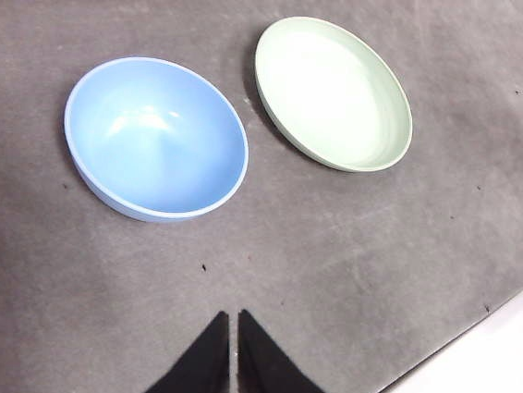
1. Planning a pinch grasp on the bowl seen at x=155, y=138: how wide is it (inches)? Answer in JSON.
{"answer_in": 5.4}
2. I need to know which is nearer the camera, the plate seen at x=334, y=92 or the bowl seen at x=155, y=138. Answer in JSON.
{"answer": "bowl"}
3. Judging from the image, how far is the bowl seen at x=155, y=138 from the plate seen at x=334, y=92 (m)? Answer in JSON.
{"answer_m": 0.239}
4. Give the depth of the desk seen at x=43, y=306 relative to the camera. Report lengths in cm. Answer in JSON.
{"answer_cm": 28.4}
